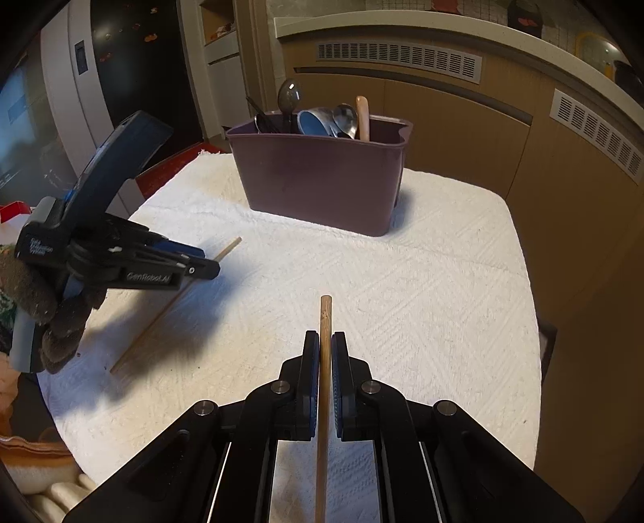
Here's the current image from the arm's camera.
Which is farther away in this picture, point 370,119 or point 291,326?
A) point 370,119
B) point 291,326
A
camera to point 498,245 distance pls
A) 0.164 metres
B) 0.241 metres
B
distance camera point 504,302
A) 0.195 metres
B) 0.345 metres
A
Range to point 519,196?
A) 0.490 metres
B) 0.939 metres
A
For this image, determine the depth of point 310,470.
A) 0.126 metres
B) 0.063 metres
A
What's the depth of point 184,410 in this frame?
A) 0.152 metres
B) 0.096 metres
A
